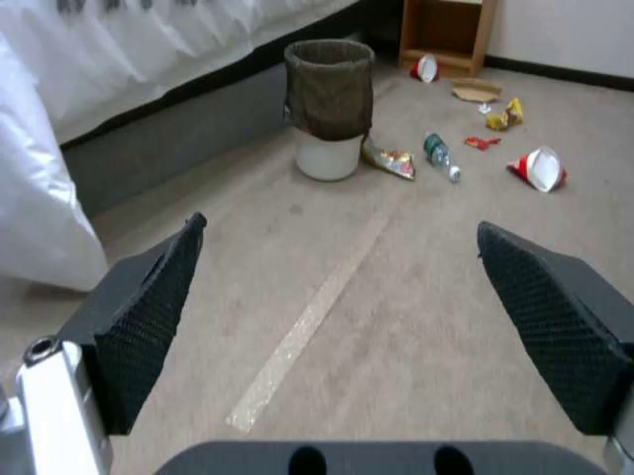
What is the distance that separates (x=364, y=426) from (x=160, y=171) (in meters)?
0.783

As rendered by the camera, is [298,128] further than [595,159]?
No

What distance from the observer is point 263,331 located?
0.593 m

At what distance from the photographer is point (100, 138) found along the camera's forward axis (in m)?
0.792

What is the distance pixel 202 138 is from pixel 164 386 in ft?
2.097

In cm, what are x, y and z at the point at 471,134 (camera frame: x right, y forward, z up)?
(56.5, 117.4, 29.2)

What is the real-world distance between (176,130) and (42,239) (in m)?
0.455

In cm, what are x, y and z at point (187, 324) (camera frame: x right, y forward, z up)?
(-24.3, 59.9, -11.8)

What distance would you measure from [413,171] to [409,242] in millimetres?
266

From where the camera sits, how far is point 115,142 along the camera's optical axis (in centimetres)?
81.8

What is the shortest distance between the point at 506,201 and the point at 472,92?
0.711m

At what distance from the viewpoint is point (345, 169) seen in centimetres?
93.8

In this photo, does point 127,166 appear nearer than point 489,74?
Yes

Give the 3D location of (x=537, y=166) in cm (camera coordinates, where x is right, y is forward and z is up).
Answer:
(63.8, 92.5, 16.2)

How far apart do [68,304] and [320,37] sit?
1.031m

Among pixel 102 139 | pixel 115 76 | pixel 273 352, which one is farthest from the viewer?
pixel 102 139

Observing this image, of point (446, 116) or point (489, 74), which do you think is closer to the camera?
point (446, 116)

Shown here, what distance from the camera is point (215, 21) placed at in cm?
79.6

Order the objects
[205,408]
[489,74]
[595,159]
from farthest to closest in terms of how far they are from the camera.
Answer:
[489,74], [595,159], [205,408]

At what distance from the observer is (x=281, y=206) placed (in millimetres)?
863

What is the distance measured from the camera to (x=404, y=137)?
116.0cm

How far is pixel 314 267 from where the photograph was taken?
0.705 m

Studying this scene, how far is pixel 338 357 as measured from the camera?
1.824 feet
